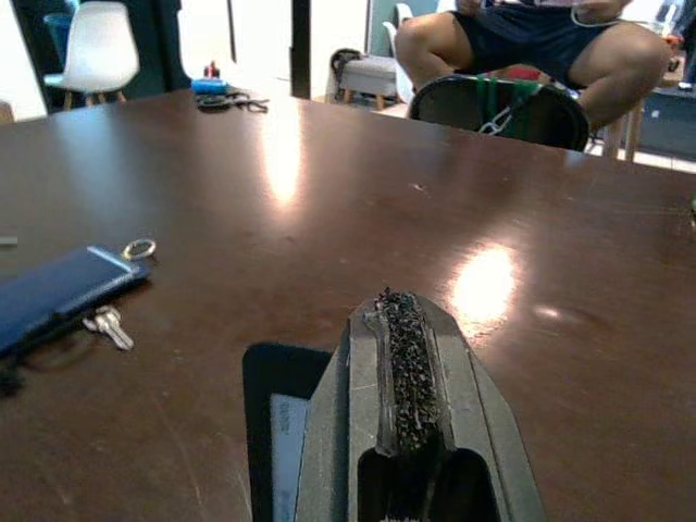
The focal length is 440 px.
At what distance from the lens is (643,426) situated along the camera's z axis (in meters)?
0.217

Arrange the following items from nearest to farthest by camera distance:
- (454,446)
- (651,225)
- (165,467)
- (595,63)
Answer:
(454,446), (165,467), (651,225), (595,63)

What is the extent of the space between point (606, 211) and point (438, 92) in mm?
651

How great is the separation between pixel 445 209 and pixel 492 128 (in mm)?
635

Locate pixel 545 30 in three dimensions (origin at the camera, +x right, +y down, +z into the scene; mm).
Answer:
(523, -593, 1158)

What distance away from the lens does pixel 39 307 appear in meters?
0.278

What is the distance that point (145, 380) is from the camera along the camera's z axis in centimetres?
24.0

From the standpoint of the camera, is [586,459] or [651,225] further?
[651,225]

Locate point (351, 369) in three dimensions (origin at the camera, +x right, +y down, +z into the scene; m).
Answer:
(0.001, 0.020, 0.078)

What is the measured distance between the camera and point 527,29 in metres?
1.175

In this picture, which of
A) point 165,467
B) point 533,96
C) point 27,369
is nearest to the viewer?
point 165,467

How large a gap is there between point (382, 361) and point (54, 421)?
212 mm

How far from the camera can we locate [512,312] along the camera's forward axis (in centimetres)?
30.0

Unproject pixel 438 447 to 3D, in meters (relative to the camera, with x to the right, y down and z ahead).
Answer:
(0.014, 0.029, 0.067)

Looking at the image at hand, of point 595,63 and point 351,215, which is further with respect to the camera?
point 595,63

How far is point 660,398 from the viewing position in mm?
234

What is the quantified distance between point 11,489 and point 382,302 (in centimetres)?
19.5

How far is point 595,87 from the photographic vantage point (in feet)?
3.658

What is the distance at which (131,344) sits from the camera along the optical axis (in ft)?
0.868

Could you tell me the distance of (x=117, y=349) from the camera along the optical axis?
0.260 metres

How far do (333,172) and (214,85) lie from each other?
443 millimetres

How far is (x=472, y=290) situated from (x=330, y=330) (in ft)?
0.372
